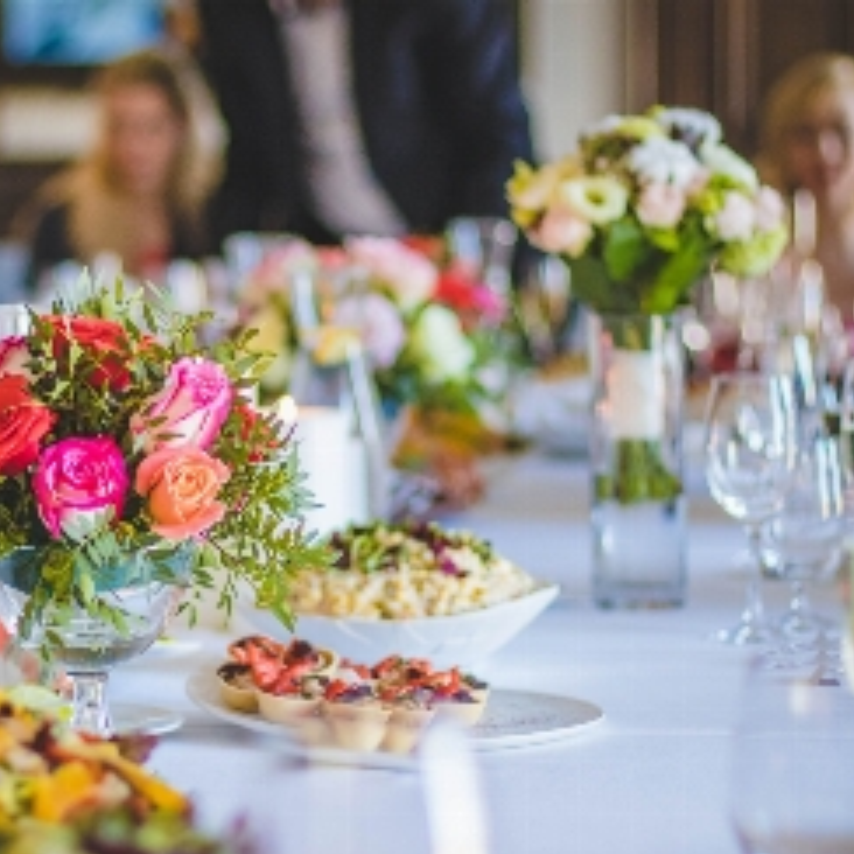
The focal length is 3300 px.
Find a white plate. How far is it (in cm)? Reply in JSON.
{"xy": [488, 733], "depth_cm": 202.7}
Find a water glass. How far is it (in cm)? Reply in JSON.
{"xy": [750, 470], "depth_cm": 239.1}
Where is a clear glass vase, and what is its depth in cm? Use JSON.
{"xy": [638, 460], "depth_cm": 259.6}
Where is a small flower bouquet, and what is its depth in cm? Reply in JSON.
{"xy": [85, 470], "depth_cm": 193.5}
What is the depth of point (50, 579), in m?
1.967
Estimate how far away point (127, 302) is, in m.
2.040
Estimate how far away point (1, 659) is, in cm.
207.9
